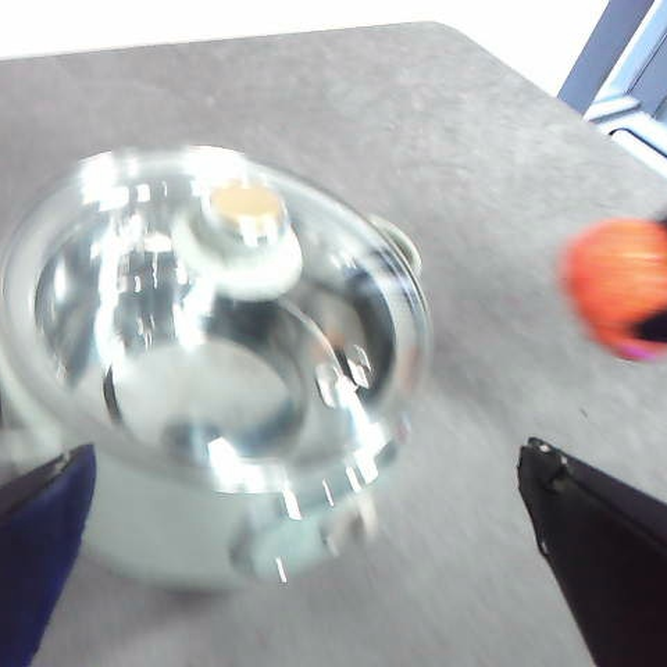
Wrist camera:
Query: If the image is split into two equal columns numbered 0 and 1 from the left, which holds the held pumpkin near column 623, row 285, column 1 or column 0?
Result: Column 1
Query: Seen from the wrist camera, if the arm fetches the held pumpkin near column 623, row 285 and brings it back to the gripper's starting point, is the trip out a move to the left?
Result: No
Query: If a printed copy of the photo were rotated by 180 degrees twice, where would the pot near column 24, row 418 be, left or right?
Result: Left
